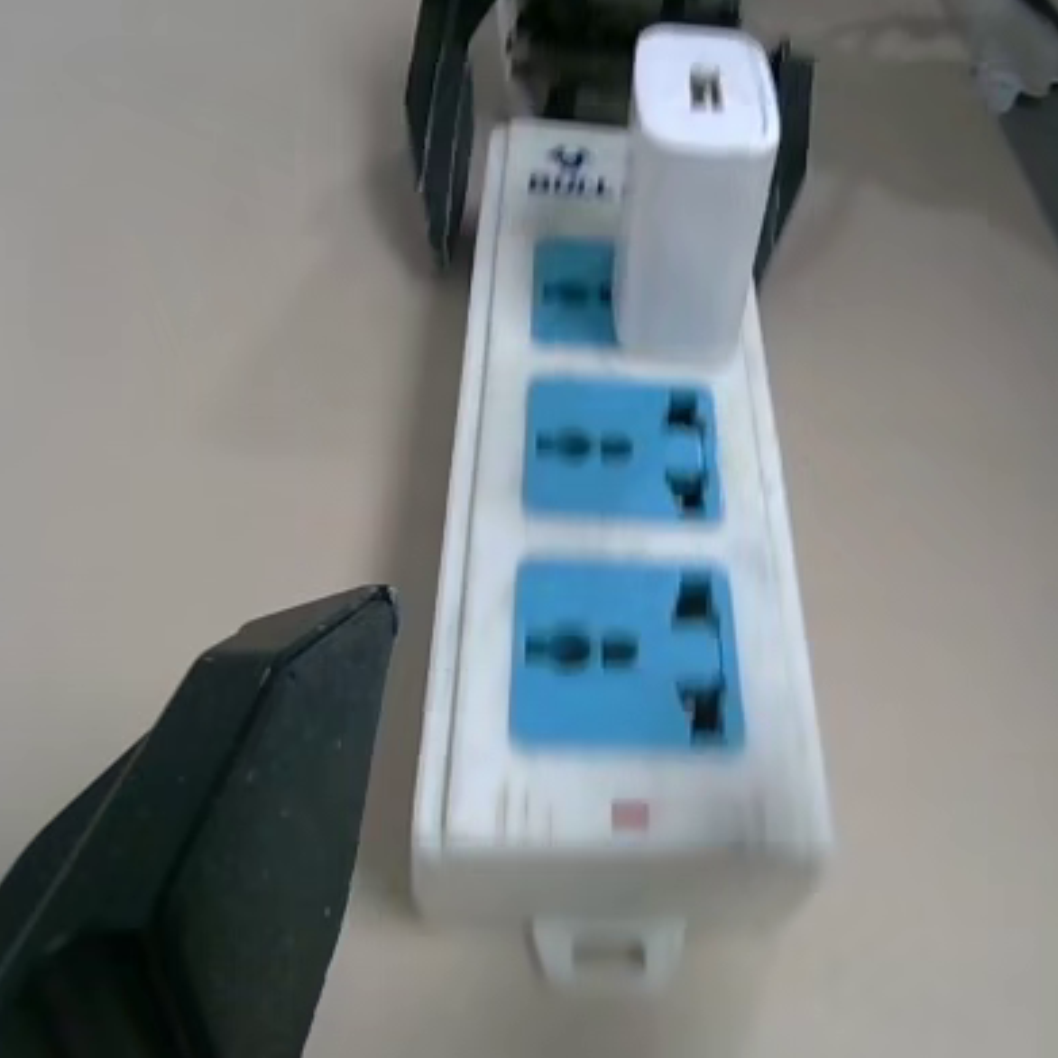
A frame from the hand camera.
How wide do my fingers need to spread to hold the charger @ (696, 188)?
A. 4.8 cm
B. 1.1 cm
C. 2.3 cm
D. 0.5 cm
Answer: C. 2.3 cm
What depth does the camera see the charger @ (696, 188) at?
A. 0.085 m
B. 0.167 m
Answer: B. 0.167 m
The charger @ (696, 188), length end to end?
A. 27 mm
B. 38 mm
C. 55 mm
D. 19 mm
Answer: C. 55 mm
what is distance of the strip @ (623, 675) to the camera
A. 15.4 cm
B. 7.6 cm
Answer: A. 15.4 cm
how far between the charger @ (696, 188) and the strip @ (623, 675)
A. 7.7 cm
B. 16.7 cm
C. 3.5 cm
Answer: A. 7.7 cm
